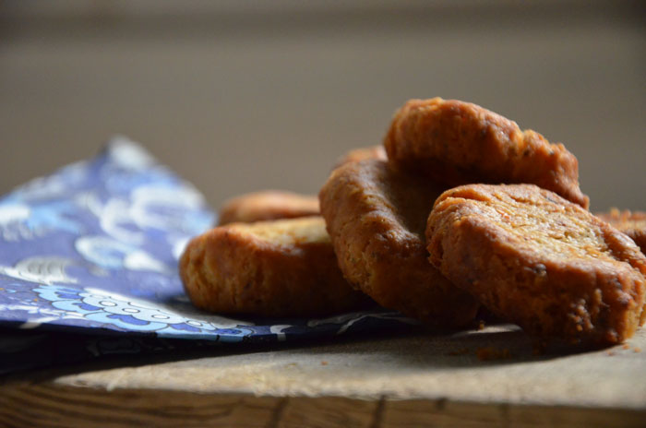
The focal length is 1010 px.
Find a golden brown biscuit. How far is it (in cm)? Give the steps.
Location: (539, 262)
Endpoints: (432, 212), (644, 312)
Apparent size = sqrt((644 - 432)**2 + (312 - 212)**2) = 234 px
Physical size ~ 5.3 cm
Distance = focal length * physical size / apparent size = 1010 * 5.3 / 234 = 22.9 cm
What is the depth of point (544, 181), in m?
0.265
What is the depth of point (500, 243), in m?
0.226
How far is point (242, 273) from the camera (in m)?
0.270
